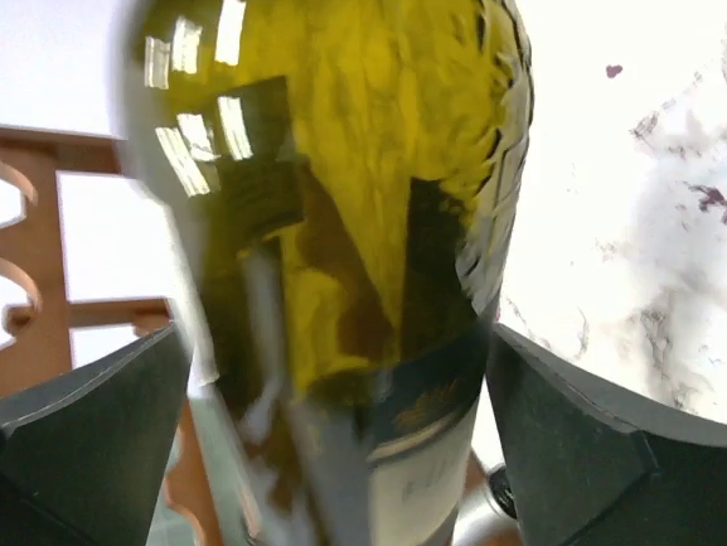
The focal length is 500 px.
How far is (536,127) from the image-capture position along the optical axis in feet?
0.915

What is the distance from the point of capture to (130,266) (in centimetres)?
66.8

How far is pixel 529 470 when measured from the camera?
11.1 cm

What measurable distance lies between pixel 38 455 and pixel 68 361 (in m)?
0.219

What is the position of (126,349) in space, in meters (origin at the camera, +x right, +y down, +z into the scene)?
(-0.057, 0.018, 0.117)

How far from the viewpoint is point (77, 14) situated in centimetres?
61.2

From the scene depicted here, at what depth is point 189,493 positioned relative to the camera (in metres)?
0.433

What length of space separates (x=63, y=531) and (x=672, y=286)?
0.239 metres

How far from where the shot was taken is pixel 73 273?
2.072ft

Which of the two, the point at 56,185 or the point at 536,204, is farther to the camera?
the point at 56,185

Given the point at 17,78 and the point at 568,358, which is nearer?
the point at 568,358

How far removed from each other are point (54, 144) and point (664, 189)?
40.9 centimetres

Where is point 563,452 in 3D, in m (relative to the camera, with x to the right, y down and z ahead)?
(0.038, 0.034, 0.093)

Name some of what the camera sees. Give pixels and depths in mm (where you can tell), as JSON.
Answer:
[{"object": "blurred bottle", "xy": [330, 153]}, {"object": "dark wooden rack", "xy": [28, 254], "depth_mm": 303}]

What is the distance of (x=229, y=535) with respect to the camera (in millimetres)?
430

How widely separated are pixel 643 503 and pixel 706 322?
181 mm

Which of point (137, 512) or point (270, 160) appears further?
point (137, 512)

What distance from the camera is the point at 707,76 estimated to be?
0.681ft
